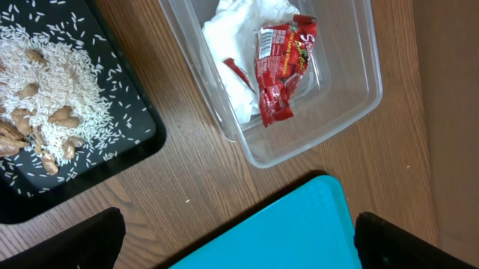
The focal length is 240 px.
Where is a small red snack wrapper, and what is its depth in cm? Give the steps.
Location: (285, 39)
Edges: (268, 125), (289, 22)
Size in pixels = √((289 - 268)² + (125 - 22)²) = 105 px
Actual size ≈ 12.0 cm
Distance = focal length · actual size / size in pixels = 240 · 12.0 / 105 = 27.4 cm
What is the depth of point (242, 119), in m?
0.32
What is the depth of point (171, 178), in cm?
32.6
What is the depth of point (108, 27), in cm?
26.1
